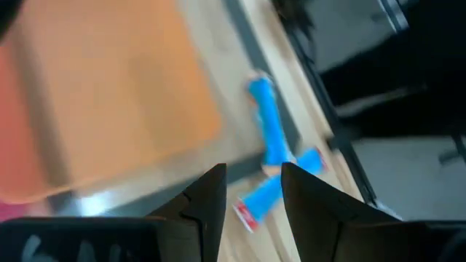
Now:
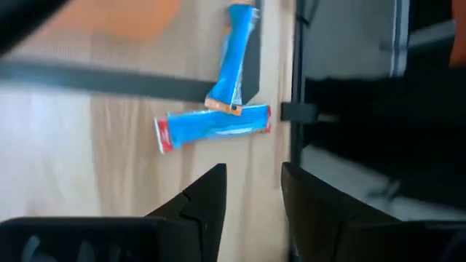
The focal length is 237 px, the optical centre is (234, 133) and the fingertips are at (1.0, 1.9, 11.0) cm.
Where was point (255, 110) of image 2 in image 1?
[308, 156]
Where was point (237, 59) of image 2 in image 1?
[275, 124]
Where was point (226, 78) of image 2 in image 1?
[272, 144]
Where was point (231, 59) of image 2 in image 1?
[269, 127]
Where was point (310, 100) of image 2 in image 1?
[346, 124]
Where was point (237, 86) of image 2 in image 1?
[285, 146]
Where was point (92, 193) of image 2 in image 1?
out of view
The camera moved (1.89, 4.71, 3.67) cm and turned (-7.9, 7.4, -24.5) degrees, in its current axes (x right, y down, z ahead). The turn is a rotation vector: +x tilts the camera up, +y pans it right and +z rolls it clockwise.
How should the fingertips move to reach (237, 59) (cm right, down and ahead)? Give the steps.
Match in image 1: (275, 124)
Lens distortion: small
Without the rotation = (275, 124) rotated by (7.9, -7.4, 24.5) degrees = (252, 104)
Shift in y = 104 - 59 = 45 px
Pixels from centre = 104 - 133 = -29 px
Depth = (focal length * move down - pixels from centre * move ahead) / shift = (237 * 4.71 - (-29) * 3.67) / 45 = (1116.27 - (-106.43)) / 45 = 1222.7 / 45 = 27.2 cm
Right of the camera = (x - centre x) * depth / focal length = (237 - 234) * 27.2 / 237 = 0.3 cm
Down from the camera = (y - centre y) * depth / focal length = (59 - 133) * 27.2 / 237 = -8.5 cm
From the fingertips = (right, down, depth) - fingertips = (0.3, -8.5, 27.2) - (1.0, 1.9, 11.0) = (-0.7, -10.4, 16.2) cm
Between the fingers? no
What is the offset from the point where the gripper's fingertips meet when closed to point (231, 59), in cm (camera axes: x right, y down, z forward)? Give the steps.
Match in image 1: (269, 127)
Lens distortion: small
Without the rotation = (269, 127) rotated by (7.9, -7.4, 24.5) degrees = (245, 104)
Shift in y = 104 - 59 = 45 px
Pixels from centre = 104 - 133 = -29 px
Depth = (focal length * move down - pixels from centre * move ahead) / shift = (237 * 4.71 - (-29) * 3.67) / 45 = (1116.27 - (-106.43)) / 45 = 1222.7 / 45 = 27.2 cm
Right of the camera = (x - centre x) * depth / focal length = (231 - 234) * 27.2 / 237 = -0.3 cm
Down from the camera = (y - centre y) * depth / focal length = (59 - 133) * 27.2 / 237 = -8.5 cm
From the fingertips = (right, down, depth) - fingertips = (-0.3, -8.5, 27.2) - (1.0, 1.9, 11.0) = (-1.3, -10.4, 16.2) cm
Between the fingers? no
